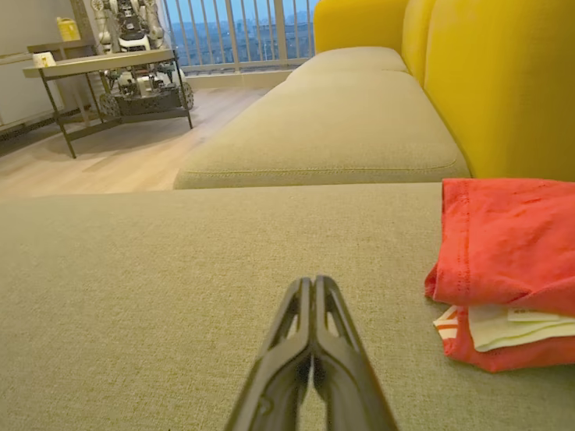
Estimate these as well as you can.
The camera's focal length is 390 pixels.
From the point at (150,100), how far is the point at (19,170) (metres)? No need to be exact. Reply in plain English.
The distance from the point at (150,100) to the point at (19,170) is 1.1 metres.
which of the point at (393,84) and the point at (150,100) does the camera see from farther away
Reply in plain English.
Comparing the point at (393,84) with the point at (150,100), the object at greater depth is the point at (150,100).
what depth is the point at (19,170) at
Measure in metres. No need to be exact. Reply in plain English.
The depth at the point at (19,170) is 2.1 metres.
